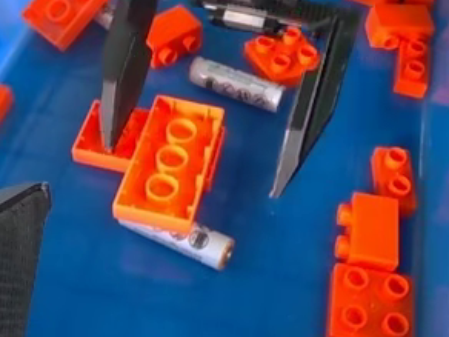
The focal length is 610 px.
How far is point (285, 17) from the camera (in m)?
0.230
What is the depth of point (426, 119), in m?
0.278
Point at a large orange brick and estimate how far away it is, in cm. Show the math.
Pixel: (171, 160)
Edge pixels: (133, 152), (211, 178)
Span in pixels = sqrt((211 - 133)**2 + (178 - 152)**2) = 82 px
True span ~ 3.2 cm
Distance = focal length * true span / span in pixels = 610 * 3.2 / 82 = 23.8 cm
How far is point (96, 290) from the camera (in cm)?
22.8
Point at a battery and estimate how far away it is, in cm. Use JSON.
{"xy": [176, 242], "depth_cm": 23.1}
